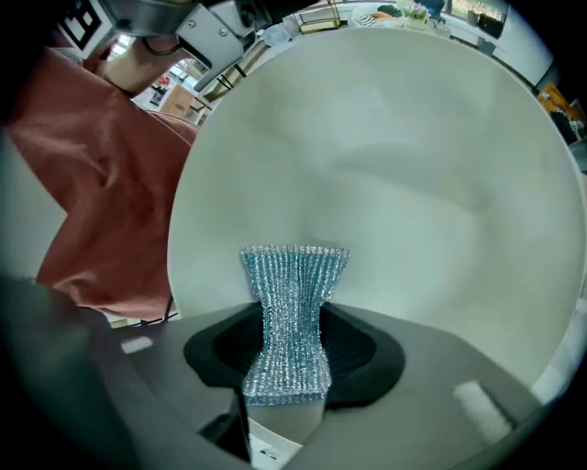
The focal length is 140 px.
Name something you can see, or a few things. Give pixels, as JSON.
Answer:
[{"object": "pan", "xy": [394, 157]}, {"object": "scrubber", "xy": [293, 276]}]

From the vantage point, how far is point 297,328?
0.292ft
